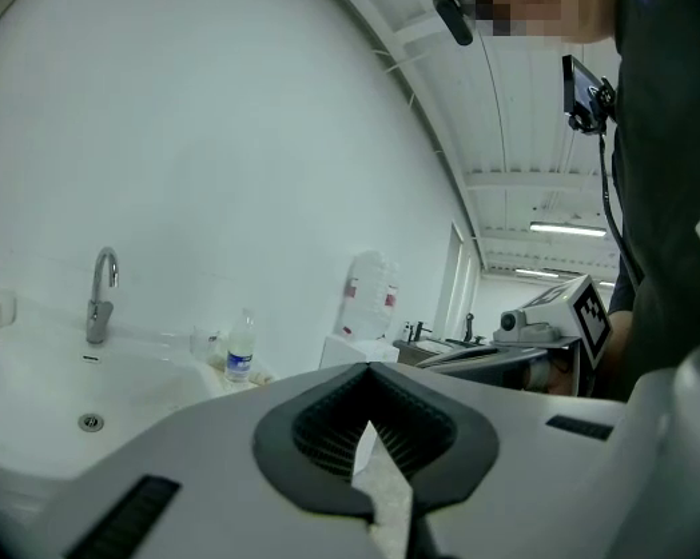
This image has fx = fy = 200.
Question: I'd like the distance from the camera to the point at <402, 292>. [m] Format: JSON
Answer: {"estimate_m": 1.64}

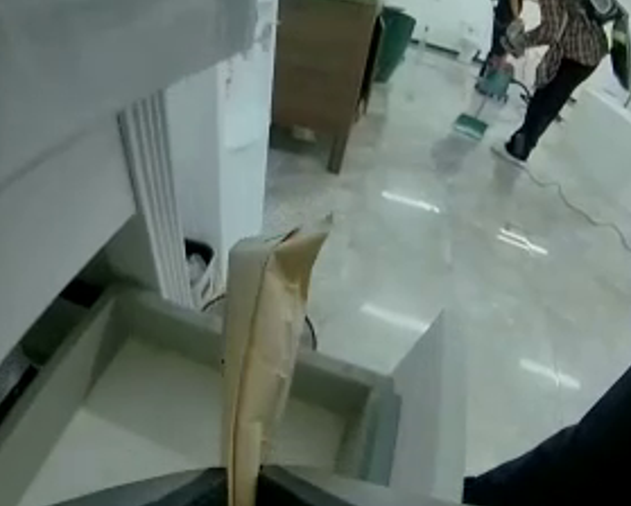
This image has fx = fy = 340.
Question: I'd like the distance from the camera to the point at <91, 394>. [m] Format: JSON
Answer: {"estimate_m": 0.22}

